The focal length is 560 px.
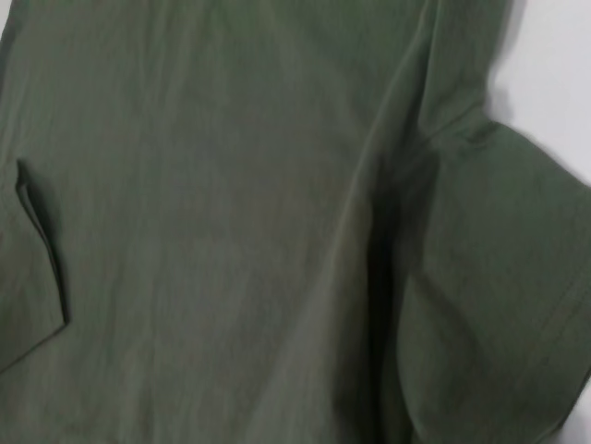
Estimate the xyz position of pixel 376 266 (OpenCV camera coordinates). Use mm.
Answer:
(34, 19, 251)

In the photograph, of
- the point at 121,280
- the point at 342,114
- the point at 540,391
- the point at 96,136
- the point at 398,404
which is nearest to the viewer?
the point at 540,391

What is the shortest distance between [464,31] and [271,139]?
0.11 meters

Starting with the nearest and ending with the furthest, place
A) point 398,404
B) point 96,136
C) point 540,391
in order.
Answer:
point 540,391
point 398,404
point 96,136

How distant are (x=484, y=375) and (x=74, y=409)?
0.26 metres

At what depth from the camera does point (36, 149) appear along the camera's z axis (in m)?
0.47

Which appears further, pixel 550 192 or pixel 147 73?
pixel 147 73

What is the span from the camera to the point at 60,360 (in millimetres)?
380

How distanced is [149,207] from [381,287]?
181mm

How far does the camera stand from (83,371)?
1.188ft

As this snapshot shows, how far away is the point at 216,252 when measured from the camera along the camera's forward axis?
314 millimetres

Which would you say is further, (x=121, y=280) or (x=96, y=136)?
(x=96, y=136)

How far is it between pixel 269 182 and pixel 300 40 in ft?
0.27

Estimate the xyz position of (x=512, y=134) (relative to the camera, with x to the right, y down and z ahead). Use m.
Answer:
(0.086, -0.036, 0.229)

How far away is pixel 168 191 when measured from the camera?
35.4 centimetres

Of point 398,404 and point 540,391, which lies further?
point 398,404

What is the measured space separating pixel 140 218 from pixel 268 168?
0.351 feet

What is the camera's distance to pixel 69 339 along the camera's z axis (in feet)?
1.24

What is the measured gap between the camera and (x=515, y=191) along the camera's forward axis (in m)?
0.22

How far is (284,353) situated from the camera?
269mm

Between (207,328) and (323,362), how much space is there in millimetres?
80

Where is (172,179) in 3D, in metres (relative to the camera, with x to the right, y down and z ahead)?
(-0.081, -0.028, 0.355)

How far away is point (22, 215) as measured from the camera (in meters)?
0.45
